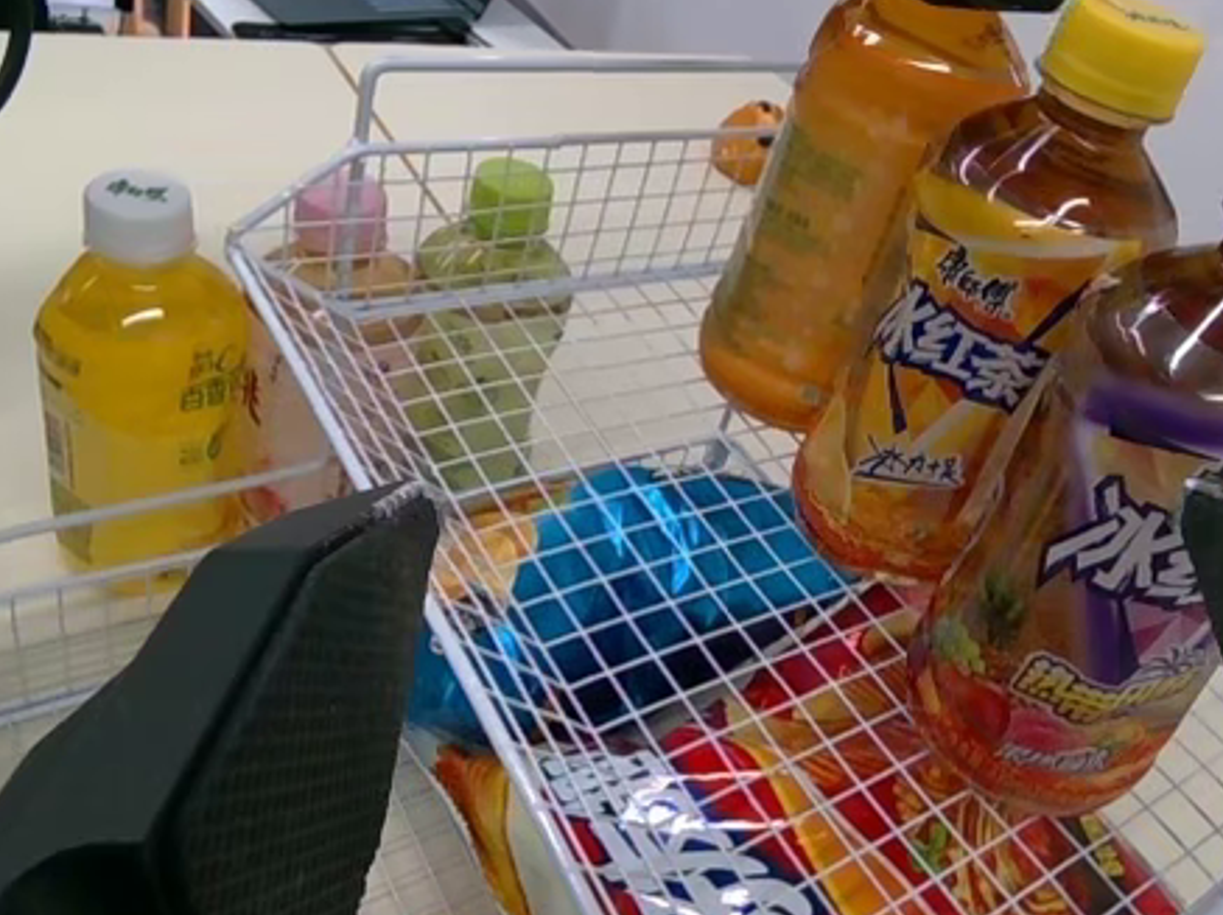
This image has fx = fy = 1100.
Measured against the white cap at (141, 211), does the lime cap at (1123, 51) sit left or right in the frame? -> Right.
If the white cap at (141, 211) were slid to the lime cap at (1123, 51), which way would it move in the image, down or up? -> Up.
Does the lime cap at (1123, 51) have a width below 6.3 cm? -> Yes.
